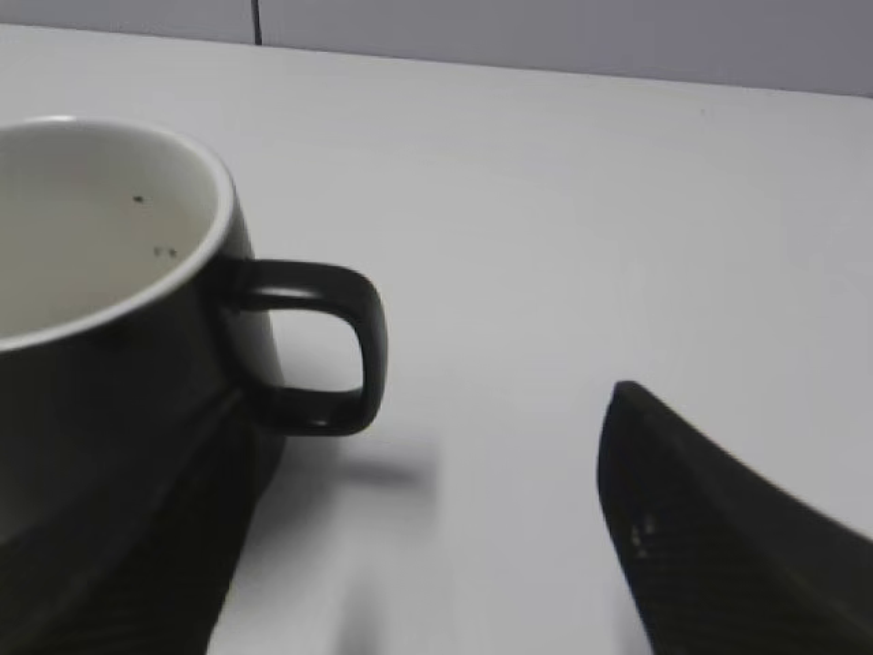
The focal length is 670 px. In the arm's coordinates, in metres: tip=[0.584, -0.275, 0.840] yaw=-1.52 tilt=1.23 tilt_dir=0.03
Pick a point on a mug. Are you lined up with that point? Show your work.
Mug: pixel (138, 296)
Spot straight below the gripper: (416, 596)
Offset right in the picture ≈ -0.053 m
Offset up in the picture ≈ 0.018 m
Picture right, in the arm's axes = (cos(yaw), sin(yaw)) = (cos(-1.52), sin(-1.52)) = (0.051, -0.999)
Picture up, in the arm's axes = (-sin(yaw), cos(yaw)) = (0.999, 0.051)
Move = offset right × picture right + offset up × picture up = -0.053 × (0.051, -0.999) + 0.018 × (0.999, 0.051) = (0.015, 0.054) m
Goal = tip + move = (0.584, -0.275) + (0.015, 0.054) = (0.599, -0.221) m
Distance to move = √(0.015² + 0.054²) = 0.056 m
Lined up (within 0.02 m)? 0.056 ≥ 0.02, so no
